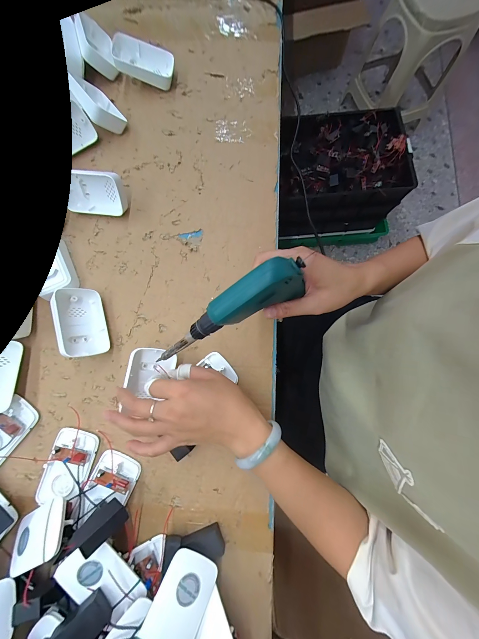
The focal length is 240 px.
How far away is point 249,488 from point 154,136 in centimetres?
57.7

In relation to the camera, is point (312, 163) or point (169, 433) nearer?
point (169, 433)

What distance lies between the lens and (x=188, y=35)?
1.489ft

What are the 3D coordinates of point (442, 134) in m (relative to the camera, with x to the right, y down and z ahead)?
(1.100, -1.005, 1.304)

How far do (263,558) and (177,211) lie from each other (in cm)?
50.4

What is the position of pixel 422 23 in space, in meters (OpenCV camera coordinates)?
(0.682, -1.101, 0.895)

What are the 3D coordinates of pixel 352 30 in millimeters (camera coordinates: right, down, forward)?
(520, -1332, 1110)

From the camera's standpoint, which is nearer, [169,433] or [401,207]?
[169,433]

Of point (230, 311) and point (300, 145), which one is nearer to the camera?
point (230, 311)

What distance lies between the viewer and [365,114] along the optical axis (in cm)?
83.4

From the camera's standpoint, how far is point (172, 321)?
36.2 centimetres

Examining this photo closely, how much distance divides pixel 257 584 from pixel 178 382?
28.0 cm

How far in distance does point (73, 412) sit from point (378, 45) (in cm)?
204.0

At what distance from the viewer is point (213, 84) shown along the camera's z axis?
43.1 centimetres

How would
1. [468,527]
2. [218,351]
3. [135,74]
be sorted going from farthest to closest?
[135,74], [218,351], [468,527]

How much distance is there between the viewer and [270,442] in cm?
25.7

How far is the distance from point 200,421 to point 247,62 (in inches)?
23.22

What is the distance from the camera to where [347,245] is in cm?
116.4

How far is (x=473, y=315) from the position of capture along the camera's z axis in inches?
7.16

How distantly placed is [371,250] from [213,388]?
1.213m

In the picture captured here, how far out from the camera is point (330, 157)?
33.40 inches

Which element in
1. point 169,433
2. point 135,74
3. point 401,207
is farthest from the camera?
point 401,207

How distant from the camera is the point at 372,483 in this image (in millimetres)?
262
